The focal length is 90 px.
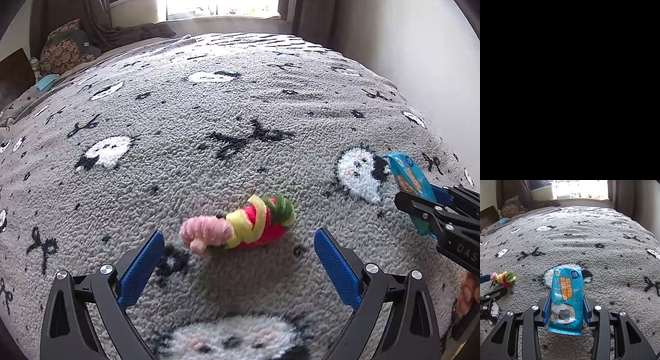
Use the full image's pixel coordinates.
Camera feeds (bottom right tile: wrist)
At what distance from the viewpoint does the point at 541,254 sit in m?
0.223

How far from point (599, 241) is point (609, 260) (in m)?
0.084

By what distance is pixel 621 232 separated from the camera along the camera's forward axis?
0.288 metres

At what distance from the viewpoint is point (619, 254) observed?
0.655 feet

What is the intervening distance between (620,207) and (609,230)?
4.024ft

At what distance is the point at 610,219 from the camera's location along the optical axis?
0.392m

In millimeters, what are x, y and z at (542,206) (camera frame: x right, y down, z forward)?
(-432, -1061, 1067)

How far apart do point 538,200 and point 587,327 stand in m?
1.716

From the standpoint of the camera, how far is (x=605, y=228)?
315 millimetres

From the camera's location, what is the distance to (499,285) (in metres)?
0.165

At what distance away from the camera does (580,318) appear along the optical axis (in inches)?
3.34

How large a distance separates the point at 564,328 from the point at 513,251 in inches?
11.88

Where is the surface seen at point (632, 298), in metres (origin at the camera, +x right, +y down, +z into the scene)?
(0.119, 0.054, 0.123)

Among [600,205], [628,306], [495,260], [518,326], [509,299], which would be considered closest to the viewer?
[518,326]

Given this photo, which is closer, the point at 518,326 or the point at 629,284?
the point at 518,326

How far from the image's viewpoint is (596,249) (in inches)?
8.60

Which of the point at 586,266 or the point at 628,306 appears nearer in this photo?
the point at 628,306

